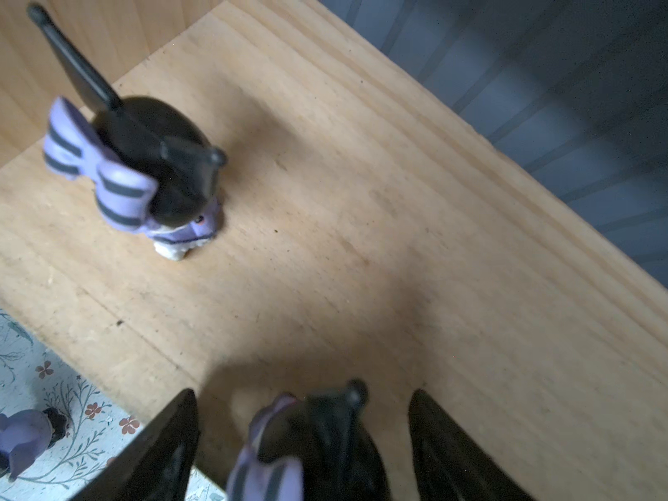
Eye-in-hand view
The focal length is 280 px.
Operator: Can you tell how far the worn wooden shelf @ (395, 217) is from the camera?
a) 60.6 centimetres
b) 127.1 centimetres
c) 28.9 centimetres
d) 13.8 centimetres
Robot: d
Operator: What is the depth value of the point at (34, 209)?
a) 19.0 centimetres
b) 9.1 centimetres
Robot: b
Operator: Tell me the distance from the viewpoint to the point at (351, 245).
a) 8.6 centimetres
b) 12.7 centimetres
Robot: b
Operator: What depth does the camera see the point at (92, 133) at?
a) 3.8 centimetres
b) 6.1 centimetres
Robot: b
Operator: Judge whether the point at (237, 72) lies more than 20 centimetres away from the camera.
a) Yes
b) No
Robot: b
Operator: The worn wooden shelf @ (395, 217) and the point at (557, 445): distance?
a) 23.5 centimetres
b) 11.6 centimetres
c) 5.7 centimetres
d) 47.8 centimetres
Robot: b
